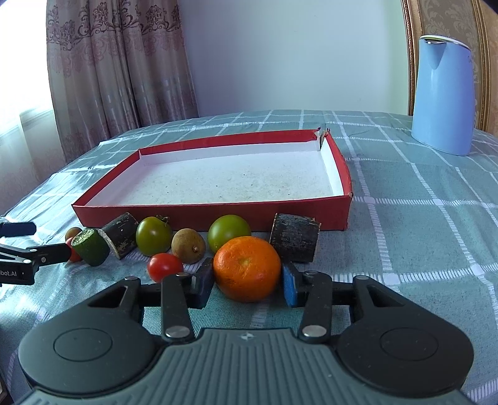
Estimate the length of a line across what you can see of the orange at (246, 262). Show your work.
True span ~ 4.2 cm
Edge pixels: (246, 235), (246, 302)
Span in pixels = 302 - 235 = 67 px
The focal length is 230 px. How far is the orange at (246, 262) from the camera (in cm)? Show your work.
Depth = focal length * true span / span in pixels = 230 * 4.2 / 67 = 14.4 cm
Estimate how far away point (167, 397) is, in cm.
3.4
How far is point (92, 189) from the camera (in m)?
0.276
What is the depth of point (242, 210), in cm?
19.0
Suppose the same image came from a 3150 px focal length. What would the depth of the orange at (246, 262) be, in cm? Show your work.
Depth = focal length * true span / span in pixels = 3150 * 4.2 / 67 = 197.5 cm
